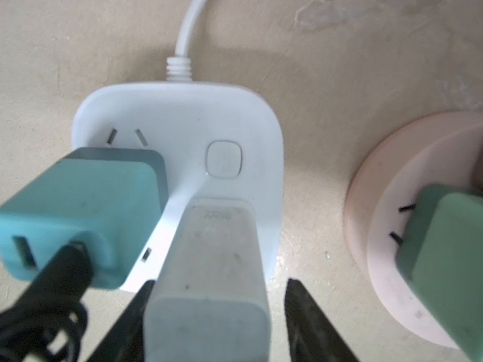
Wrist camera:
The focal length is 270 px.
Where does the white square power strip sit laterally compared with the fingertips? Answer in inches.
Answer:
left by 0.7 in
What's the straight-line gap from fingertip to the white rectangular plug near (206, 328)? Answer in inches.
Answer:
1.3 in
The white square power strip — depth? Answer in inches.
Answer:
4.5 in
